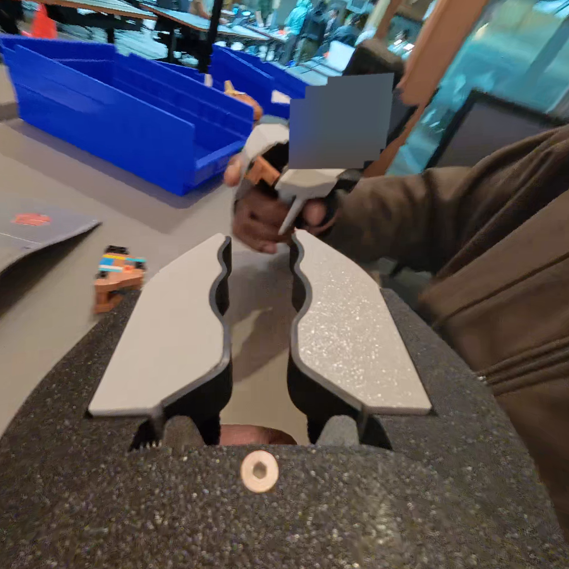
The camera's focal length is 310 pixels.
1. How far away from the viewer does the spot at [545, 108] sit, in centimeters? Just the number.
307.3
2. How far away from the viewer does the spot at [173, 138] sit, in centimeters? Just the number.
35.4
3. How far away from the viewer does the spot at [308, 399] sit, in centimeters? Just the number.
7.6
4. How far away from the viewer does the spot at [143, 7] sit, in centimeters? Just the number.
314.9
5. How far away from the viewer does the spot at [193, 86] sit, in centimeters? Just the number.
49.9
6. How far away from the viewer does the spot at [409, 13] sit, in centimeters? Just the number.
472.2
